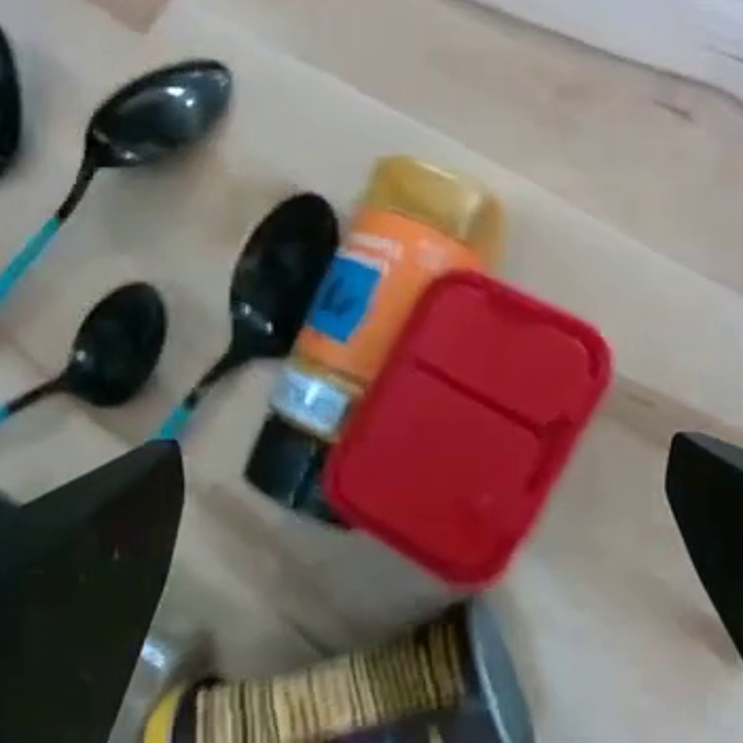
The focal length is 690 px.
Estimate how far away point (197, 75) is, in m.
0.282
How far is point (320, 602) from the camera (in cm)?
24.3
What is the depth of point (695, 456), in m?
0.101
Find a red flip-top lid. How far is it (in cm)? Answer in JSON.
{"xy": [468, 422], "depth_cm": 15.4}
